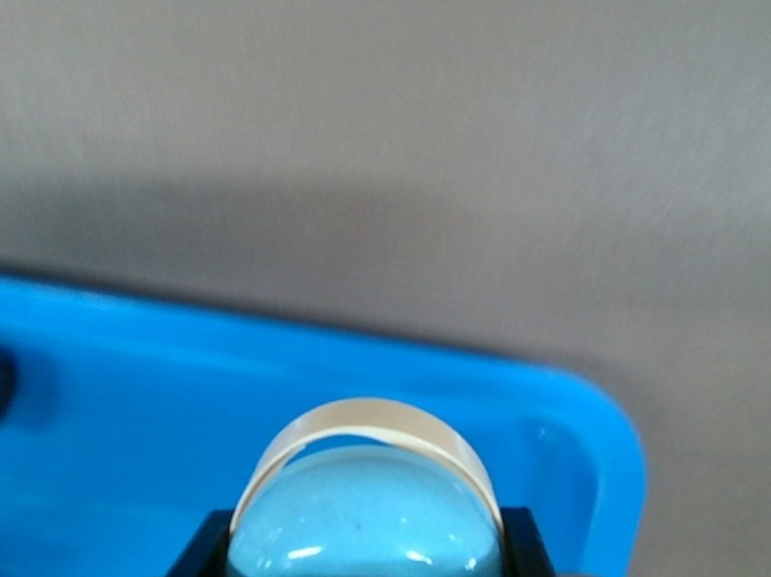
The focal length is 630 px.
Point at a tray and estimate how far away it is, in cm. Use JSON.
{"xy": [602, 467], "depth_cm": 18.0}
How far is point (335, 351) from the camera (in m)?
0.175
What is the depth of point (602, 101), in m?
0.193
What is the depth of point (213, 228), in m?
0.204
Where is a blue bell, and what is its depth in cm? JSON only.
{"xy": [365, 556], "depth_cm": 10.8}
